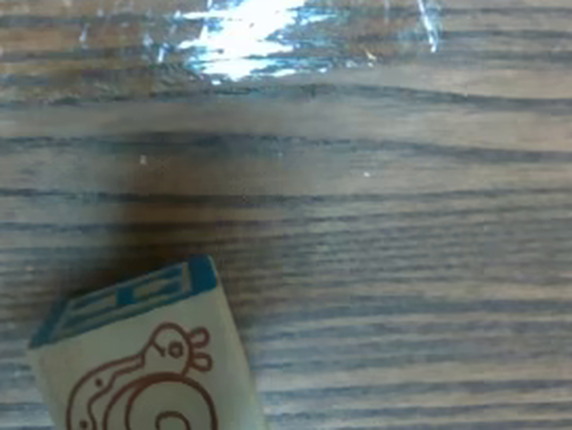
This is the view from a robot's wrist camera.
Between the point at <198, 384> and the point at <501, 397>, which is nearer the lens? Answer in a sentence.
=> Checking the point at <501, 397> against the point at <198, 384>, the one with less depth is the point at <198, 384>.
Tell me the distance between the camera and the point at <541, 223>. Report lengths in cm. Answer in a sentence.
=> The estimated depth of the point at <541, 223> from the camera is 13.5 cm.
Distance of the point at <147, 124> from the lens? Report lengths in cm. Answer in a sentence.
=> The distance between the camera and the point at <147, 124> comes out to 12.1 cm.
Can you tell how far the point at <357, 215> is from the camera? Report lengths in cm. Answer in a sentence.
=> In this image, the depth of the point at <357, 215> is roughly 12.9 cm.
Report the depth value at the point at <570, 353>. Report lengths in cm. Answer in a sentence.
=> From the look of it, the point at <570, 353> is 14.0 cm from the camera.
